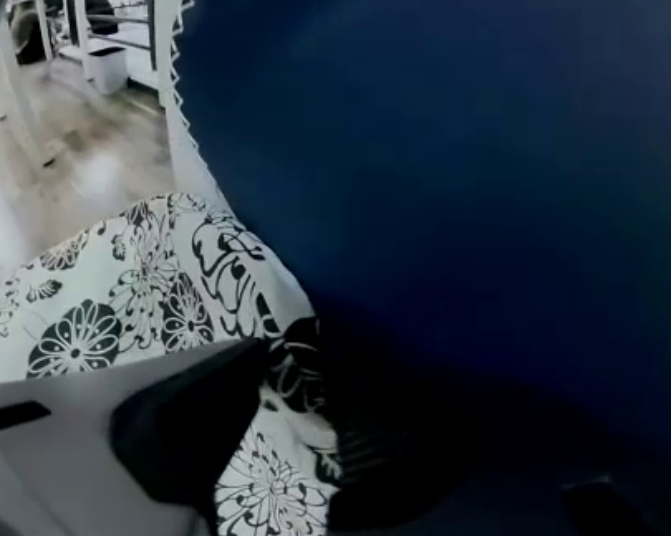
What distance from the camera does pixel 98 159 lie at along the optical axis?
0.738 metres

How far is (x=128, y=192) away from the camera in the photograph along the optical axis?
2.387 ft

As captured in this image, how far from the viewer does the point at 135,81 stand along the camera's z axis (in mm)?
1008

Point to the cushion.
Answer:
(123, 293)

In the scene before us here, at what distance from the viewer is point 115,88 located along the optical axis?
3.077 feet

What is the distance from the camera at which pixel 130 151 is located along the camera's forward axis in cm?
80.4

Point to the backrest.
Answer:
[507, 128]

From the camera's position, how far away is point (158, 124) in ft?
3.000
